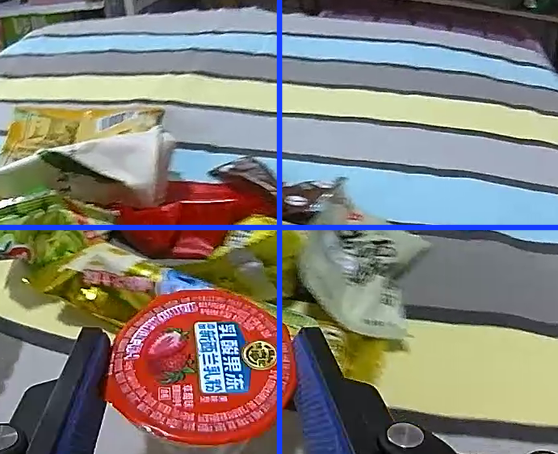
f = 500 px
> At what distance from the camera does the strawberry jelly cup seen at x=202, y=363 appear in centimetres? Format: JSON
{"estimate_cm": 11.2}
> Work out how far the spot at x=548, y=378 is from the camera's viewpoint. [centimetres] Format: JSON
{"estimate_cm": 16.9}
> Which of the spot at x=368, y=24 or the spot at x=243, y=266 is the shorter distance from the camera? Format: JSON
{"estimate": "spot at x=243, y=266"}
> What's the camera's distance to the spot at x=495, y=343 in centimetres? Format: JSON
{"estimate_cm": 18.3}
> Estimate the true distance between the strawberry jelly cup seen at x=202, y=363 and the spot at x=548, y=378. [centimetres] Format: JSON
{"estimate_cm": 14.0}
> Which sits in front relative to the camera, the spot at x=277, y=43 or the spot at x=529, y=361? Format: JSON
{"estimate": "spot at x=529, y=361"}
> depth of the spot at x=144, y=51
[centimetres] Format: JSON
{"estimate_cm": 42.7}
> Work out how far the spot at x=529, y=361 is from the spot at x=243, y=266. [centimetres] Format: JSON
{"estimate_cm": 12.1}
